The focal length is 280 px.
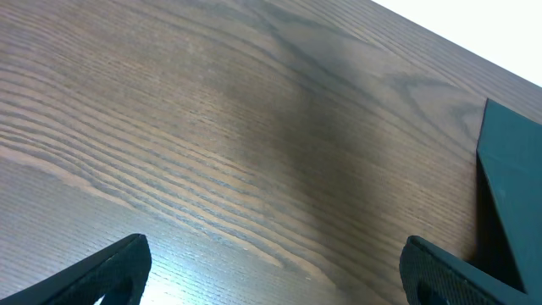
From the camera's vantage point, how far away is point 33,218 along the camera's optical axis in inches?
9.61

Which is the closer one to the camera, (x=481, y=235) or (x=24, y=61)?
(x=24, y=61)

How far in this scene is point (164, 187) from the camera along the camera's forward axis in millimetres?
270

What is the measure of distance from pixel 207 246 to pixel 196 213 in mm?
34

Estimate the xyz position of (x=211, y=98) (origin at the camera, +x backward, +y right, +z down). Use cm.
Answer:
(-29.6, -6.7, -5.8)

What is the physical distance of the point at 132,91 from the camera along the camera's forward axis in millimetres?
282

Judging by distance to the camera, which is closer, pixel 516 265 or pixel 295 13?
pixel 516 265

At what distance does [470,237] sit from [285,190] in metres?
0.231

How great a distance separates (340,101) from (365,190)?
0.351 feet

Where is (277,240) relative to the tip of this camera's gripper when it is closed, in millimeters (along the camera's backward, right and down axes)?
(-185, 5, 55)

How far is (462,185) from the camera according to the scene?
0.334 meters

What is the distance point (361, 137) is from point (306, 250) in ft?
0.464

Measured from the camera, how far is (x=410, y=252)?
8.9 centimetres

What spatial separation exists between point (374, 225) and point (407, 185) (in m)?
0.064

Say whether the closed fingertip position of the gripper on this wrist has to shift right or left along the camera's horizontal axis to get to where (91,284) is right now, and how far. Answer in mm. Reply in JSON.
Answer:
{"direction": "left", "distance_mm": 44}

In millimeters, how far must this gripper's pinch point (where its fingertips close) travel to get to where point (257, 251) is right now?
191

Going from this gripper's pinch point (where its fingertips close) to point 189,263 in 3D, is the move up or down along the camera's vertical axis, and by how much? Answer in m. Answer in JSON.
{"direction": "down", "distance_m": 0.072}

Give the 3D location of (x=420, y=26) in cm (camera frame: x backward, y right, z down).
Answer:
(-37.2, 20.0, -17.2)

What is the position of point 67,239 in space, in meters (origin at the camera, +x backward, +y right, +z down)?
(-0.246, -0.186, 0.078)

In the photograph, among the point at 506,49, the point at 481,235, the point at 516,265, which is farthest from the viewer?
the point at 506,49

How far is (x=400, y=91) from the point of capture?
1.130 feet

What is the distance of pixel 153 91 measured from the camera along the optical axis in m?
0.286

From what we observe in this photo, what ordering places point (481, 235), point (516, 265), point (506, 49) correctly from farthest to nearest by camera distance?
1. point (506, 49)
2. point (481, 235)
3. point (516, 265)

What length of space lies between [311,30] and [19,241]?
36.6cm

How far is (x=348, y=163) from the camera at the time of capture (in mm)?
312

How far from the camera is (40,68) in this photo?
0.270 metres

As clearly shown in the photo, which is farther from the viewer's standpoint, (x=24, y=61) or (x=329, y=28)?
(x=329, y=28)
